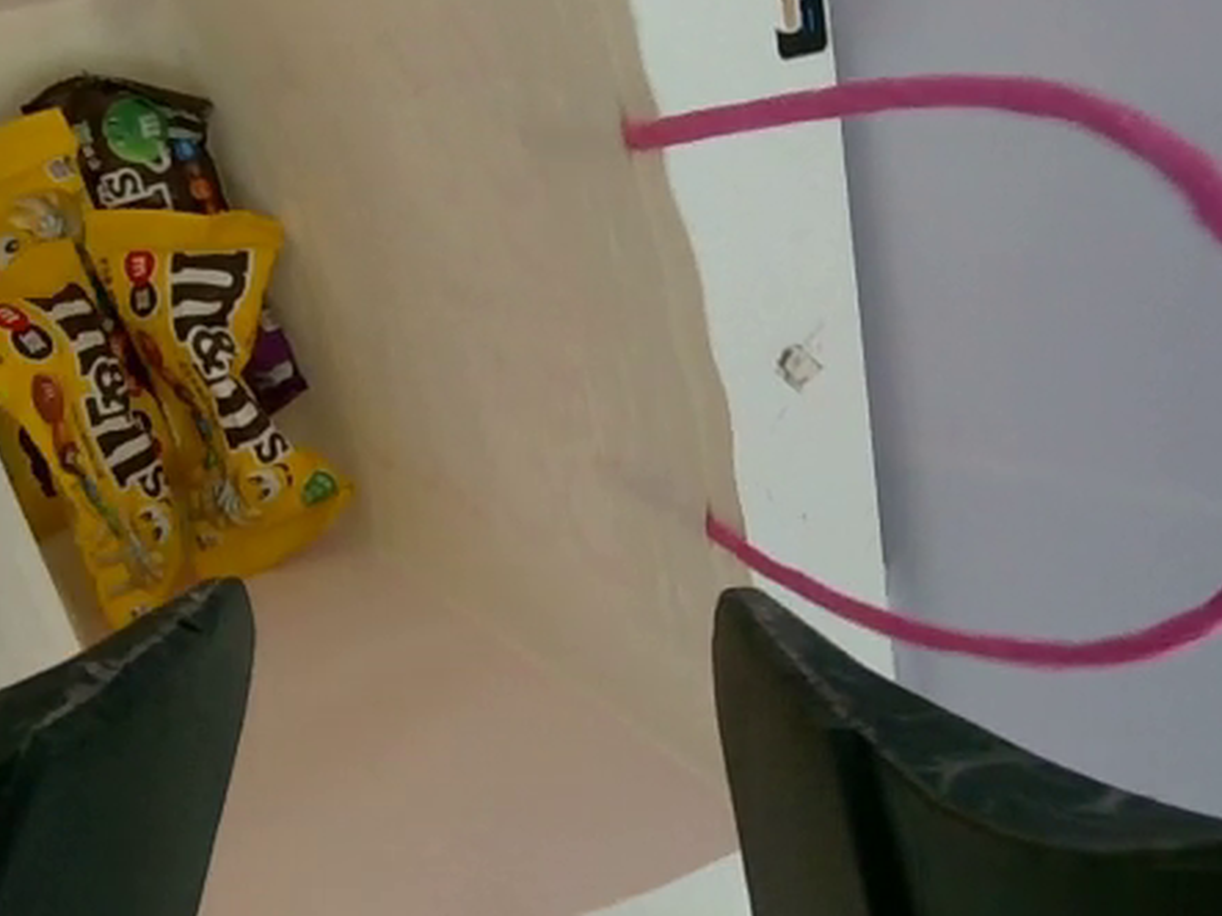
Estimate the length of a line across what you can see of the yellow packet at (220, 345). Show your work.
True span: about 12.5 cm
Opposite edges: (175, 214), (291, 553)
Span in the image = sqrt((291 - 175)^2 + (553 - 214)^2) = 358 px
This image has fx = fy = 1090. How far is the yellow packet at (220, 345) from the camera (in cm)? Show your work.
Distance = focal length * true span / span in the image = 1090 * 12.5 / 358 = 38.1 cm
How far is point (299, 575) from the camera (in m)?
0.387
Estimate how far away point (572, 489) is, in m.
0.251
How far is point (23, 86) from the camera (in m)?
0.356
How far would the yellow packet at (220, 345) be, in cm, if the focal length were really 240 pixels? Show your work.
Distance = focal length * true span / span in the image = 240 * 12.5 / 358 = 8.4 cm
